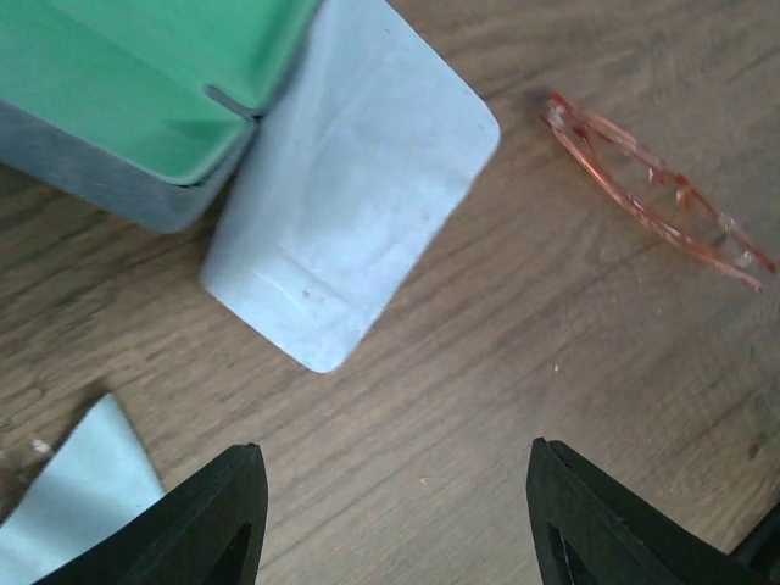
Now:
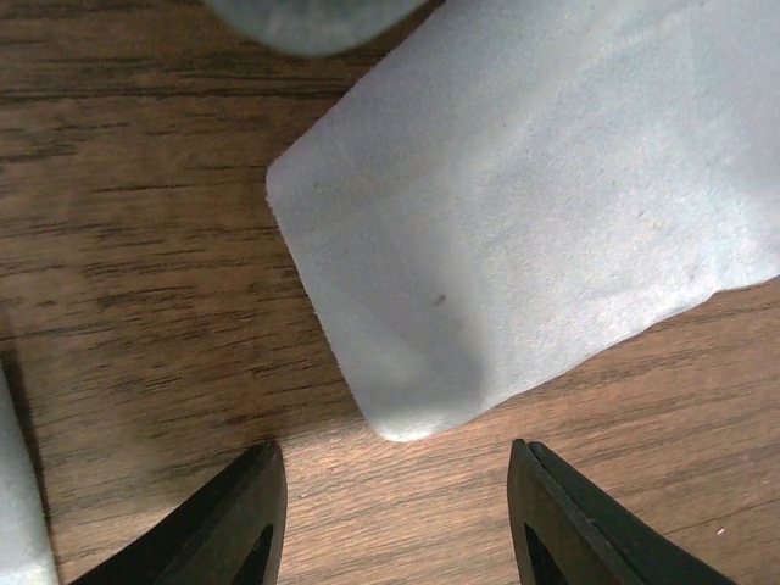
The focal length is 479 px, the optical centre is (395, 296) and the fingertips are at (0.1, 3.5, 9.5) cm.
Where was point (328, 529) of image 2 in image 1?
[305, 441]
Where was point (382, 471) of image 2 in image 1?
[317, 397]
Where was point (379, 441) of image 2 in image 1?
[308, 381]
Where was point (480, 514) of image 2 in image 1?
[388, 406]
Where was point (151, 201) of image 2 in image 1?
[154, 306]
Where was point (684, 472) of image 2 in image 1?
[504, 340]
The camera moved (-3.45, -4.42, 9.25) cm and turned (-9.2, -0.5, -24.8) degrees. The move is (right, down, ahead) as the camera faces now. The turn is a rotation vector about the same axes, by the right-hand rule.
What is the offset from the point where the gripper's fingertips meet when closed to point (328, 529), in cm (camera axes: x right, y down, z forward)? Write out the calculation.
In image 1: (305, 441)
Lens distortion: small
Without the rotation = (305, 441) rotated by (9.2, 0.5, 24.8) degrees = (277, 314)
Parallax in y = 314 - 529 = -215 px
Pixels from centre = 314 - 296 = 18 px
Depth = (focal length * move down - pixels from centre * move ahead) / parallax = (479 * (-4.42) - 18 * 9.25) / (-215) = (-2117.18 - 166.5) / (-215) = -2283.68 / (-215) = 10.6 cm
Right of the camera = (x - centre x) * depth / focal length = (328 - 395) * 10.6 / 479 = -1.5 cm
Down from the camera = (y - centre y) * depth / focal length = (529 - 296) * 10.6 / 479 = 5.2 cm
Offset = (right, down, depth) - fingertips = (-1.5, 5.2, 10.6) - (0.1, 3.5, 9.5) = (-1.6, 1.7, 1.1) cm
Is that point where the fingertips would close? no
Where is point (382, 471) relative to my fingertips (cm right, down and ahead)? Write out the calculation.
In image 1: (317, 397)
Lens distortion: small
Without the rotation = (317, 397) rotated by (9.2, 0.5, 24.8) degrees = (304, 281)
Parallax in y = 281 - 471 = -190 px
Pixels from centre = 281 - 296 = -15 px
Depth = (focal length * move down - pixels from centre * move ahead) / parallax = (479 * (-4.42) - (-15) * 9.25) / (-190) = (-2117.18 - (-138.75)) / (-190) = -1978.43 / (-190) = 10.4 cm
Right of the camera = (x - centre x) * depth / focal length = (382 - 395) * 10.4 / 479 = -0.3 cm
Down from the camera = (y - centre y) * depth / focal length = (471 - 296) * 10.4 / 479 = 3.8 cm
Offset = (right, down, depth) - fingertips = (-0.3, 3.8, 10.4) - (0.1, 3.5, 9.5) = (-0.4, 0.3, 0.9) cm
Is that point where the fingertips would close? maybe
